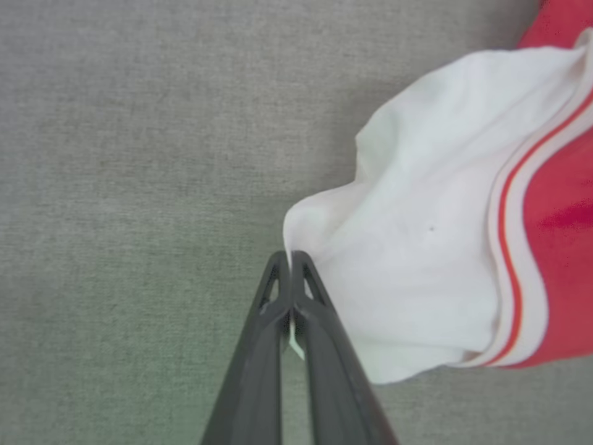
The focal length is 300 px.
distance from camera to the point at <39, 154>	11.9 centimeters
distance from camera to the point at <427, 26>	14.8 centimeters
distance from camera to the point at <79, 206>	11.9 centimeters
distance from camera to the point at <182, 232>	12.3 centimeters
distance from camera to the point at <117, 51>	12.9 centimeters
distance from camera to the point at <144, 36>	13.1 centimeters
straight-line distance the point at <427, 26> to the point at <182, 232>	15.4 centimeters
